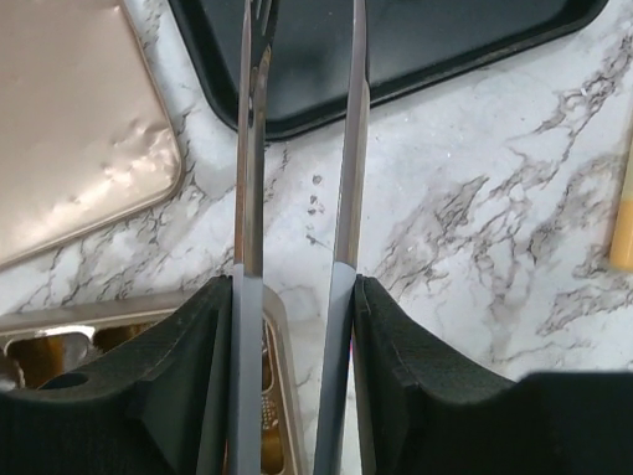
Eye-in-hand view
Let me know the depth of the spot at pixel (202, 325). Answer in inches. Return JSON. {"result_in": 4.0}
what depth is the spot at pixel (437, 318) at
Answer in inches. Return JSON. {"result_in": 11.5}
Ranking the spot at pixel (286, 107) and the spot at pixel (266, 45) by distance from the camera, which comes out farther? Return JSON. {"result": "spot at pixel (286, 107)"}
